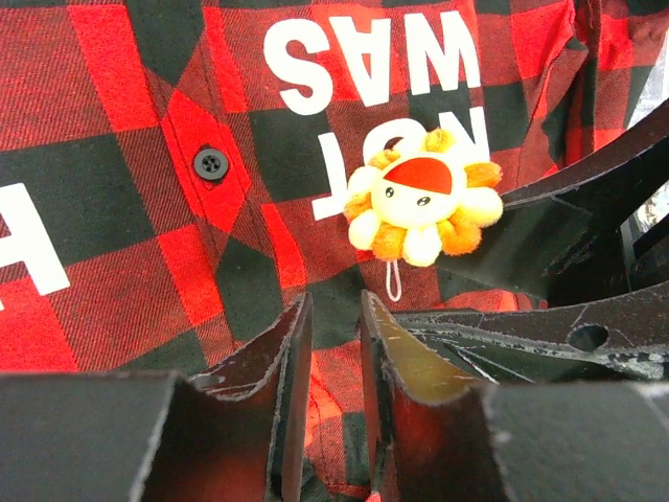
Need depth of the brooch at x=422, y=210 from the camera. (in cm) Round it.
16 centimeters
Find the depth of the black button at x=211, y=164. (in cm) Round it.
15 centimeters
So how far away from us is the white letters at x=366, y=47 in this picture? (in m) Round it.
0.18 meters
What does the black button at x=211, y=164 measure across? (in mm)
12 millimeters
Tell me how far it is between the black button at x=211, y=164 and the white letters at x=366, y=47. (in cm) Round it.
9 centimeters
